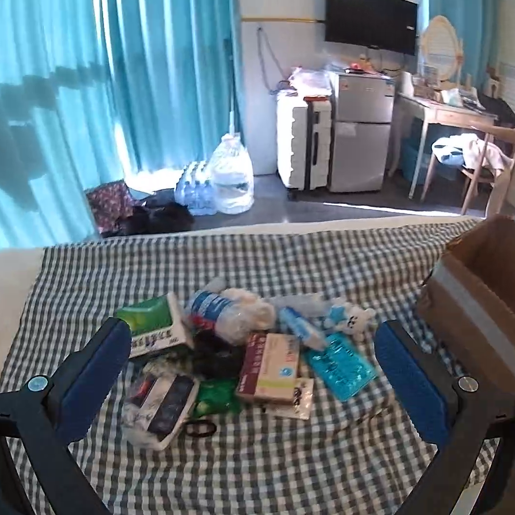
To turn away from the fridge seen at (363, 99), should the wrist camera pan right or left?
left
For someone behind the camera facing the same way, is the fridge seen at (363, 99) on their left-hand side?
no
